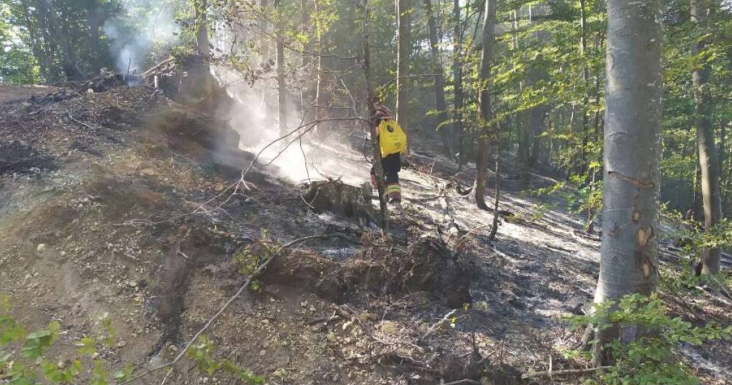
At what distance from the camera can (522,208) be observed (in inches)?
470

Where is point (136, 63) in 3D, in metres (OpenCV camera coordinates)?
(-9.93, -5.57, 18.20)

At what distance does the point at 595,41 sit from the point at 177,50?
782 centimetres

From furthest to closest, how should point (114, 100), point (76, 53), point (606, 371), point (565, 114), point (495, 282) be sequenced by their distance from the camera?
point (565, 114) → point (76, 53) → point (114, 100) → point (495, 282) → point (606, 371)

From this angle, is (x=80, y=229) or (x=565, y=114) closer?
(x=80, y=229)

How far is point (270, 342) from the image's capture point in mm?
3663

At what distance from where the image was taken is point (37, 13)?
56.3 feet

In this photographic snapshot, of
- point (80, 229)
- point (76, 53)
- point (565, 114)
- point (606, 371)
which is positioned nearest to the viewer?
point (606, 371)

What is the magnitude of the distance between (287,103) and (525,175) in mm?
10694

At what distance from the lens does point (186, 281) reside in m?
4.17

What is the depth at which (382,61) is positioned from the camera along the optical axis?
1764cm

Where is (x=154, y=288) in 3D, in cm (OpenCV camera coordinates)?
(-204, 92, 407)

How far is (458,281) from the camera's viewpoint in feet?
15.4

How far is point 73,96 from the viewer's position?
8467 millimetres

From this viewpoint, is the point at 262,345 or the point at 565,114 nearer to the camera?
the point at 262,345

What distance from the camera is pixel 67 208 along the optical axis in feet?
15.6

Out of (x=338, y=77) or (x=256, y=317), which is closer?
(x=256, y=317)

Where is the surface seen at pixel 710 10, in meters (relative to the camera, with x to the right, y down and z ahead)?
(5.23, -2.77, 6.41)

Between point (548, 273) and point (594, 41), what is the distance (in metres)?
4.59

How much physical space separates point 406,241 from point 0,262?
4197 millimetres

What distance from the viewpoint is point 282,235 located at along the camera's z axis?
5.43 metres

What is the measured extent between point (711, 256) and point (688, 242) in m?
2.95

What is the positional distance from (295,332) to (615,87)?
11.0 ft
